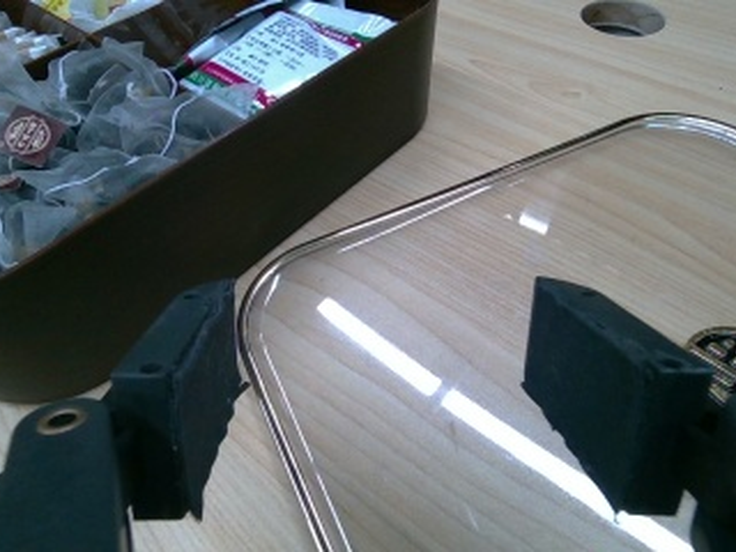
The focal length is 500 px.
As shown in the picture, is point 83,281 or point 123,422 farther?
point 83,281

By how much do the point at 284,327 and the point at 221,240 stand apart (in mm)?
40

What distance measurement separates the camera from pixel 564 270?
0.668ft

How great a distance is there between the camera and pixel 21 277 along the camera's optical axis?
0.126 metres

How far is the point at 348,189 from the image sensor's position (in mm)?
233

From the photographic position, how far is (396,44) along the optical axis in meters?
0.203

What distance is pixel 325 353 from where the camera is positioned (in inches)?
7.13

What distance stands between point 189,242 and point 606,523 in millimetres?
155

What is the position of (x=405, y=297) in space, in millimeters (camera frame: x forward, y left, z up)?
(196, -14, -8)

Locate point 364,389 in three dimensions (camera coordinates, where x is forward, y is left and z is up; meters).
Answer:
(0.172, 0.001, -0.039)

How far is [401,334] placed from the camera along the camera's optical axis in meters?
0.186

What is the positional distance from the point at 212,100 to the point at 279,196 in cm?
4.3

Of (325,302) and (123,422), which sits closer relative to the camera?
(123,422)

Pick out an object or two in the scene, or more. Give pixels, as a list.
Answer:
- clear lid (592, 263)

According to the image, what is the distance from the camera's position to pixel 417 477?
0.155 m

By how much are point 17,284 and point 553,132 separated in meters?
0.240

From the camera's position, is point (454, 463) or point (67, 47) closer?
point (454, 463)

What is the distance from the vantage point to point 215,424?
0.081 metres
